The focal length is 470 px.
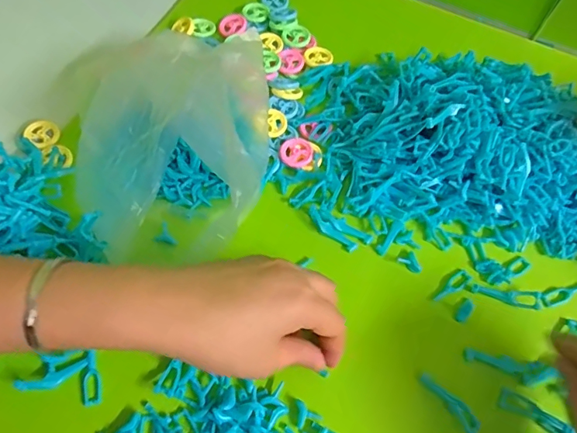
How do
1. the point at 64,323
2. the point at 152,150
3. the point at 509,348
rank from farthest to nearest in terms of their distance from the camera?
the point at 509,348 > the point at 152,150 > the point at 64,323

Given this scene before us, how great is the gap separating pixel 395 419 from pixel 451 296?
0.103 m

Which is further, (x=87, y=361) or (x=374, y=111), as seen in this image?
(x=374, y=111)

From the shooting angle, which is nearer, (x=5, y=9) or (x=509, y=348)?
(x=509, y=348)

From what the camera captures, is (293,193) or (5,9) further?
(5,9)

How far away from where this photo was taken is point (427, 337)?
0.359 meters

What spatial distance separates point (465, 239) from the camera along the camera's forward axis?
0.386 metres

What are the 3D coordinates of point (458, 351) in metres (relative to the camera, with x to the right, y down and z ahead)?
(0.128, 0.102, 0.351)

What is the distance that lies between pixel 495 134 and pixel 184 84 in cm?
25.3

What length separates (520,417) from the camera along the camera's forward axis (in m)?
0.329

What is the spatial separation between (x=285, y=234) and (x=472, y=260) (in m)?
0.155

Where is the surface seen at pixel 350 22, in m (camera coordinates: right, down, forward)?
(0.071, -0.220, 0.528)

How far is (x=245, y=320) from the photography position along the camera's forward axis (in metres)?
0.268

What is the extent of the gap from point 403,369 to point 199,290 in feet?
0.589

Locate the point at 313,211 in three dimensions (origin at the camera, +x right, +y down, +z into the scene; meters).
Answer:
(0.021, -0.004, 0.388)

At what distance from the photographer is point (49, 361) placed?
0.330 metres

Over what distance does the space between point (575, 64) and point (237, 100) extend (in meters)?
0.361

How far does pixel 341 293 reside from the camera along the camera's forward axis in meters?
0.372

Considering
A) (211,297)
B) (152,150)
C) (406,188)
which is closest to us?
(211,297)

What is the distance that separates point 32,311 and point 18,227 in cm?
11.2

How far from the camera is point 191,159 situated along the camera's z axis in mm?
396

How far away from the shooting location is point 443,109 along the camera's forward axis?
393 mm

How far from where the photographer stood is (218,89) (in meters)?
0.289
